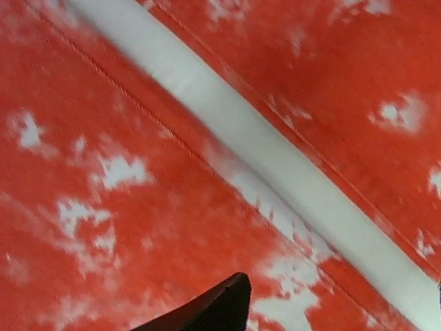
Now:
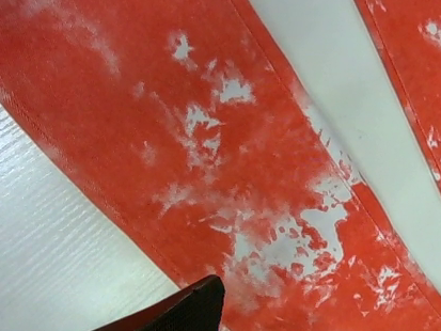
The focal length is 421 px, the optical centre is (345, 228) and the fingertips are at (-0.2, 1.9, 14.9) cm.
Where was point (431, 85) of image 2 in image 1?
[407, 181]
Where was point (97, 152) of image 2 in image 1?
out of view
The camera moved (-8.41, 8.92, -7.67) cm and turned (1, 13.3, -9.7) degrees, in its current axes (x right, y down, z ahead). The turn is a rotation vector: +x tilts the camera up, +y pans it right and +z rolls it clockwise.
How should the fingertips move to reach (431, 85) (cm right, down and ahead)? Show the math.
Same point in image 1: (407, 181)
Lens distortion: small
Corrected for the turn = (407, 181) rotated by (-1, -13.3, 9.7) degrees = (316, 192)
Shift in x = 316 − 431 = -115 px
Pixels from centre = 316 − 345 = -29 px
Depth = (focal length × move right − pixels from centre × move ahead) / shift = (421 × (-8.41) − (-29) × (-7.67)) / (-115) = (-3540.61 − 222.43) / (-115) = -3763.04 / (-115) = 32.7 cm
Right of the camera = (x − centre x) × depth / focal length = (431 − 345) × 32.7 / 421 = 6.7 cm
Down from the camera = (y − centre y) × depth / focal length = (85 − 228) × 32.7 / 421 = -11.1 cm
From the fingertips = (right, down, depth) − fingertips = (6.7, -11.1, 32.7) − (-0.2, 1.9, 14.9) = (6.9, -13.0, 17.8) cm
Is that point where the fingertips would close? no
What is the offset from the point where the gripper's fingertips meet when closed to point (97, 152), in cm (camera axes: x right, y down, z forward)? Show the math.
Same point in image 1: out of view, so can't triangulate
Estimated depth ≈ 22.6 cm
Right of the camera ≈ -13.5 cm
Down from the camera ≈ -4.1 cm
From the fingertips = (right, down, depth) − fingertips = (-13.5, -4.1, 22.6) − (-0.2, 1.9, 14.9) = (-13.3, -6.0, 7.7) cm
Is that point where the fingertips would close? no
